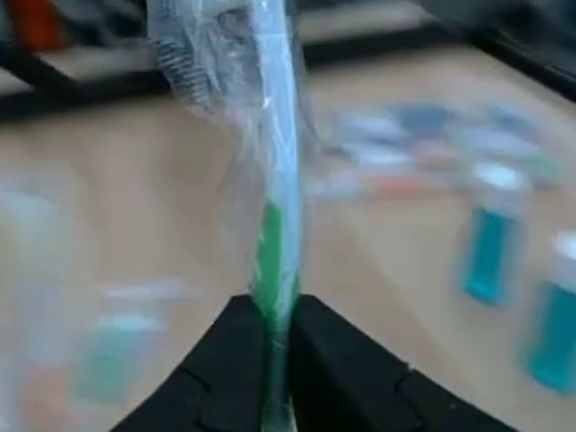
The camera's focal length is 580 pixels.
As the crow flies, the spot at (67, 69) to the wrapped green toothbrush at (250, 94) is 65 centimetres.
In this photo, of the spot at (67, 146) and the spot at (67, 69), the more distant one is the spot at (67, 69).
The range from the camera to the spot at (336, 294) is 40 centimetres.
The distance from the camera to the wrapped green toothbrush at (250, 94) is 11 centimetres.
